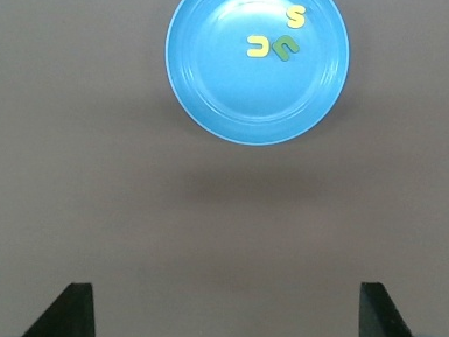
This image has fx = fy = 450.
[request] Give the along-axis distance from the fingertip plane to the blue plate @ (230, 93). [meters]
[reply] About 0.355 m
